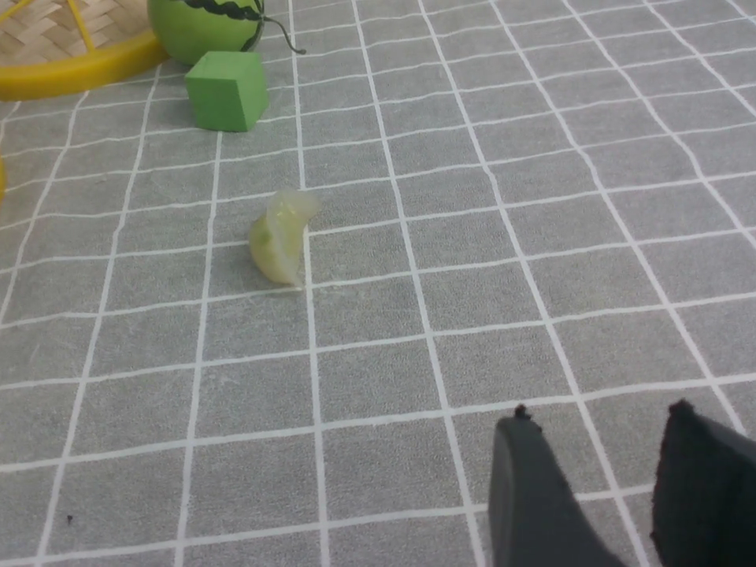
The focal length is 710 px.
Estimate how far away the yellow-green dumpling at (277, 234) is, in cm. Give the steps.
Real size ≈ 2.7 cm
Opposite edges: (249, 229), (303, 240)
Apparent size = √((303 − 249)² + (240 − 229)²) = 55 px
Depth = focal length × real size / apparent size = 710 × 2.7 / 55 = 34.9 cm
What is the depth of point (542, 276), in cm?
31.4
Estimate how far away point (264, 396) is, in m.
0.285
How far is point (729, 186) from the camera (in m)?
0.340
